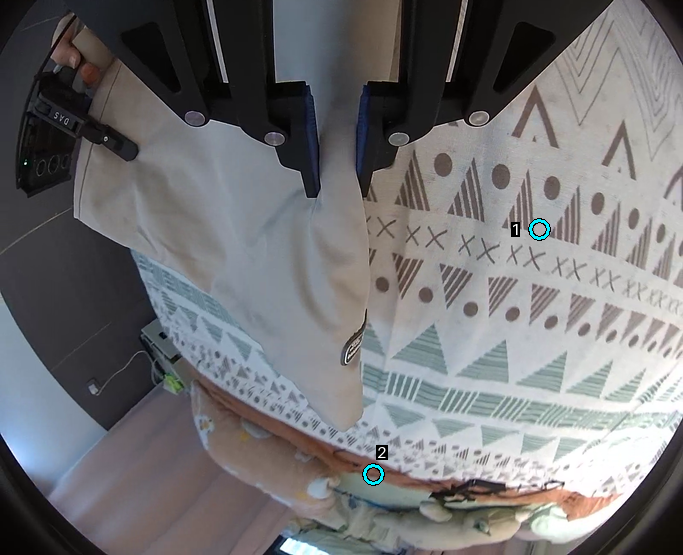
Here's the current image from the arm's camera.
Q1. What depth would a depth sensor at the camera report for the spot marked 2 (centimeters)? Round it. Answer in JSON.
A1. {"value_cm": 55}

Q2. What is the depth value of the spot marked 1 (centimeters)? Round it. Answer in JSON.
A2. {"value_cm": 15}

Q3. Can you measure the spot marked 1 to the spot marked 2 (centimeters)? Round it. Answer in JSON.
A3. {"value_cm": 75}

